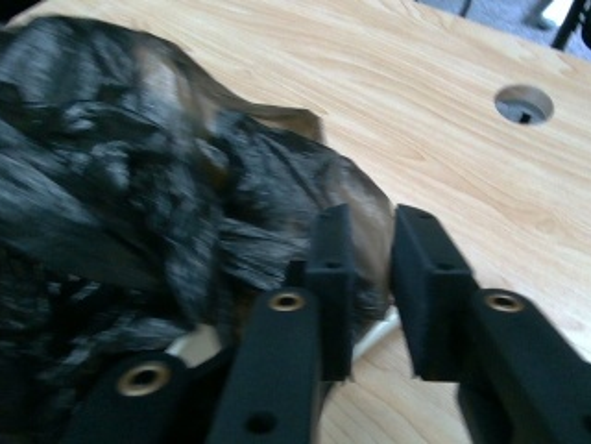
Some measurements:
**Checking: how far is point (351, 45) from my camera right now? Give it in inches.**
About 16.0 in

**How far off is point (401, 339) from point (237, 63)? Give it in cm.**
About 31.4 cm

